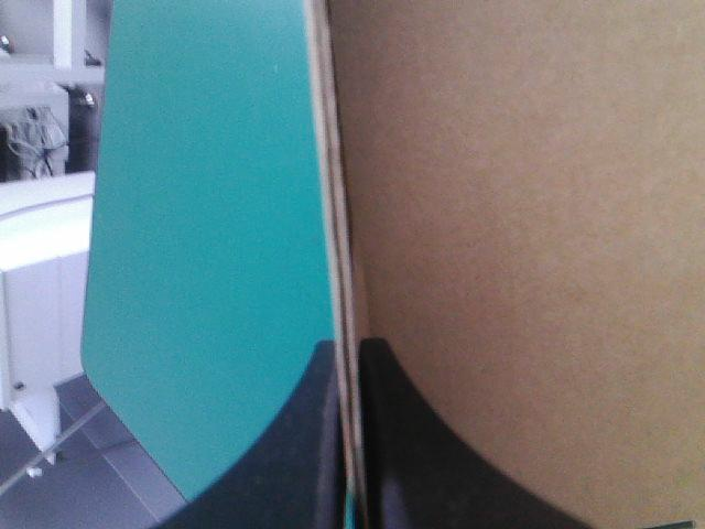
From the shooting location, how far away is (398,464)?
0.07 metres

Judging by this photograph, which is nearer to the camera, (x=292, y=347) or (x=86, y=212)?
(x=292, y=347)

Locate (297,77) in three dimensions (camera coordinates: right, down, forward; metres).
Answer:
(-0.030, -0.094, 0.322)

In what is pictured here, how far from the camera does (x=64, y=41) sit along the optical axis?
66.93 inches

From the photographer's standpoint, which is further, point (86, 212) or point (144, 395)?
point (86, 212)

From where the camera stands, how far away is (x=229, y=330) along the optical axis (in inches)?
16.57

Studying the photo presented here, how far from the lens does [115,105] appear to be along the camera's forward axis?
44.2 cm

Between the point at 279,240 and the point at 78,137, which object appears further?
the point at 78,137

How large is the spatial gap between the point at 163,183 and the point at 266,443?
381 mm

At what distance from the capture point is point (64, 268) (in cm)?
130.3

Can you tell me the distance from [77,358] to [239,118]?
1300mm

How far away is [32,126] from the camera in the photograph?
1.97 metres

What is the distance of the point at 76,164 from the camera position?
203.0 cm

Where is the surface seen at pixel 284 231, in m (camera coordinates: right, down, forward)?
(-0.042, -0.004, 0.359)

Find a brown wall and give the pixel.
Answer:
[518,219]

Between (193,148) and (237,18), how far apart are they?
0.330ft

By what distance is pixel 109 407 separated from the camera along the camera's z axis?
1.903ft

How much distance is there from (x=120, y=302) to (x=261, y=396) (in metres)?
0.19
